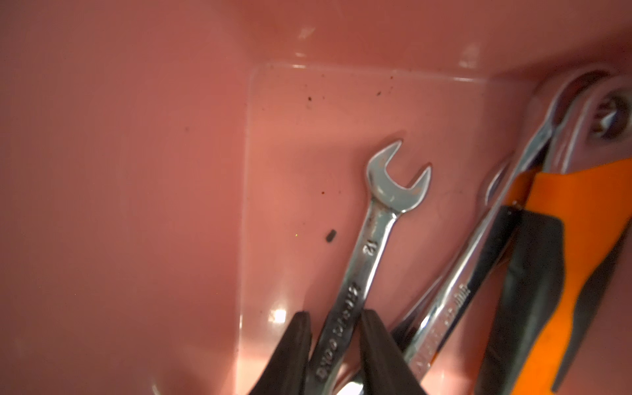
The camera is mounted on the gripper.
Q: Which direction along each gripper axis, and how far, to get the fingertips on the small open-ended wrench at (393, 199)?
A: right by 2.8 cm, then up by 4.8 cm, then forward by 1.6 cm
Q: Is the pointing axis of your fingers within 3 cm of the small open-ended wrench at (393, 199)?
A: no
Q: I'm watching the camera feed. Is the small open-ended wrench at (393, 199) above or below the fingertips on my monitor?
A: above
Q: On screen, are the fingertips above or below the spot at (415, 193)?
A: below
